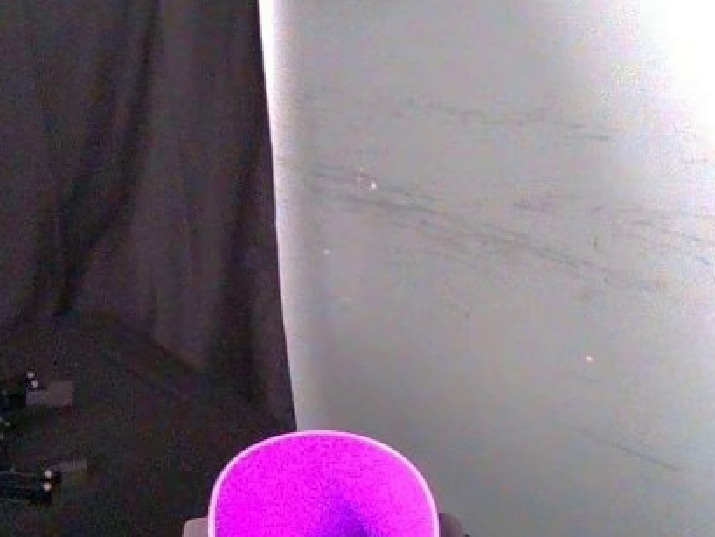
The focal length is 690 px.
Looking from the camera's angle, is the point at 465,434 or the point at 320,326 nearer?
the point at 465,434

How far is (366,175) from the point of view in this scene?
92.6 centimetres

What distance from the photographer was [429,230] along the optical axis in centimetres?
87.2

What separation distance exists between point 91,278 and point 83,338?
120 millimetres

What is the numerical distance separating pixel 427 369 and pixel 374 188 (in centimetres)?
25.0

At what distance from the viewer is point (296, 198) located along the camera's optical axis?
40.48 inches

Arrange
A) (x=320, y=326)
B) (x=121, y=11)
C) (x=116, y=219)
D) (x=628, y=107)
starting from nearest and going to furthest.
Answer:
1. (x=628, y=107)
2. (x=121, y=11)
3. (x=116, y=219)
4. (x=320, y=326)

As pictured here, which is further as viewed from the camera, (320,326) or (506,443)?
(320,326)

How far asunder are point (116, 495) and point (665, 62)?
0.618 metres

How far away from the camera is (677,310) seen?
695 millimetres

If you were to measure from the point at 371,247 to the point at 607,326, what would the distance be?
32.5cm

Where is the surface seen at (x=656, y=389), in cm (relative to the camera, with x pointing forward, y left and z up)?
(72.4, -29.7, -12.2)

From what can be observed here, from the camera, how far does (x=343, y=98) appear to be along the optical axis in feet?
3.031

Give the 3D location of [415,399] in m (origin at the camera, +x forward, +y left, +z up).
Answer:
(0.956, -0.077, -0.181)

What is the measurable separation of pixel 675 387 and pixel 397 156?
0.405m

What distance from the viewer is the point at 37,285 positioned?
2.935 feet

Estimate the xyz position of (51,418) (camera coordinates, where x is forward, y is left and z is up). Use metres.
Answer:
(0.672, 0.314, -0.155)

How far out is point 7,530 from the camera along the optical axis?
0.514m

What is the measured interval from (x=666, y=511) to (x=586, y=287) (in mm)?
247

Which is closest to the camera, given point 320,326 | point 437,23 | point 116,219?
point 437,23

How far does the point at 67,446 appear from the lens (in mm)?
627

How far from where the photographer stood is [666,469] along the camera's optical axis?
2.416 ft
